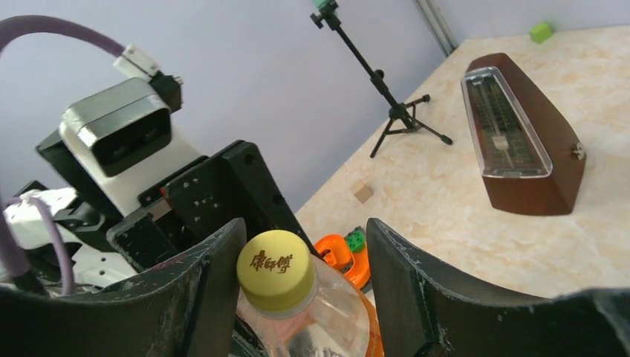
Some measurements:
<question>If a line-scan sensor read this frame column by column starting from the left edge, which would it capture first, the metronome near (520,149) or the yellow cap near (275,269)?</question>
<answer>the yellow cap</answer>
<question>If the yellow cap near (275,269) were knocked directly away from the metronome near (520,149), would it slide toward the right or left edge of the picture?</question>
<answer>left</answer>
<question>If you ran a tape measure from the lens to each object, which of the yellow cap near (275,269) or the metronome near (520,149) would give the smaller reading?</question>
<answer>the yellow cap</answer>
